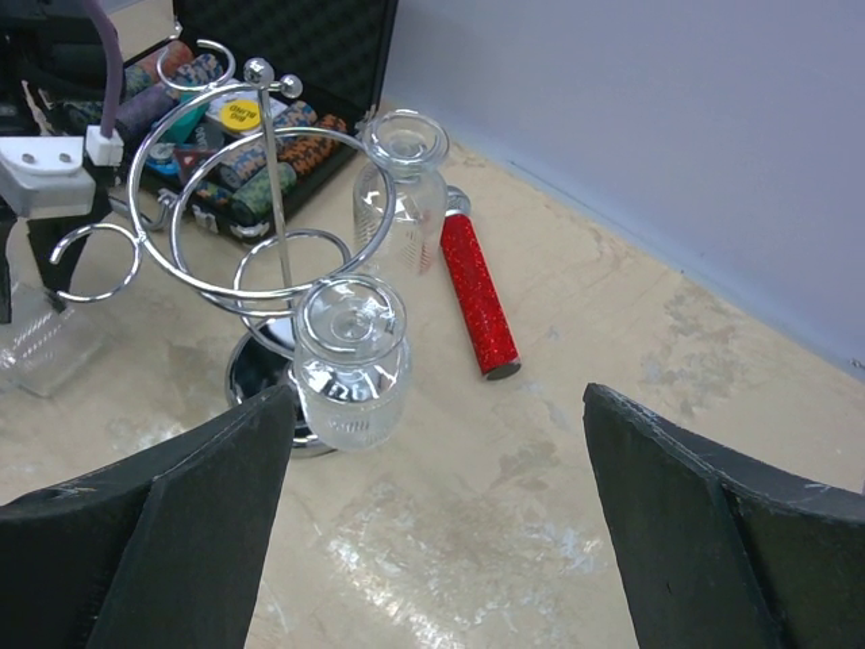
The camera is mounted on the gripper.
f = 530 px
Question: Splitting the image down the middle, would the right piece hold more or less of the rack seen at (249, 379) than the left piece?
Answer: Less

Question: To push the rack seen at (249, 379) off the farther of the photo's left and right edges, which side of it do I poke, left or right?
Answer: Left

